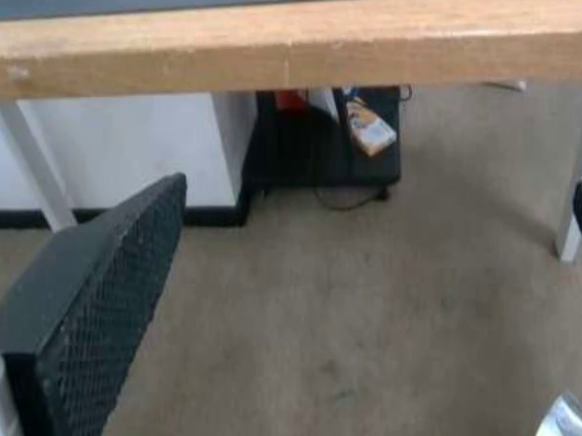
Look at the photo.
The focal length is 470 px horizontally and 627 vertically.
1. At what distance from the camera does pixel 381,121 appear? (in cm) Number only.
127.5
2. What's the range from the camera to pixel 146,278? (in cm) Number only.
10.2
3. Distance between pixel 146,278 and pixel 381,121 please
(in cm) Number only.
122.4
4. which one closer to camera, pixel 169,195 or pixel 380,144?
pixel 169,195
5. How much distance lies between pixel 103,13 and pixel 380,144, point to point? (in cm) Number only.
99.4
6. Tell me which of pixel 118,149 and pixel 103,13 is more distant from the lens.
pixel 118,149
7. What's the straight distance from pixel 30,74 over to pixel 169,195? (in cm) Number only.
21.0
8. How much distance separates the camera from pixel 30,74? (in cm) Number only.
27.5
